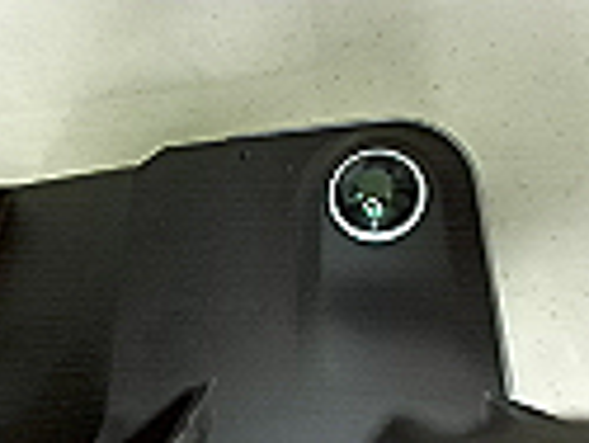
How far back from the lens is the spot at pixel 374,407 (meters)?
0.217 meters
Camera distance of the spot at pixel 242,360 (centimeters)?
24.0 centimeters
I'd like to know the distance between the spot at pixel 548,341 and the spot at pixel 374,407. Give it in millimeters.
321 millimeters
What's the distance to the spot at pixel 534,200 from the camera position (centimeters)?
47.5 centimeters
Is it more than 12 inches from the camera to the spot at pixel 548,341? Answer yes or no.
yes
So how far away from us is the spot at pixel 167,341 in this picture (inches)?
10.1 inches
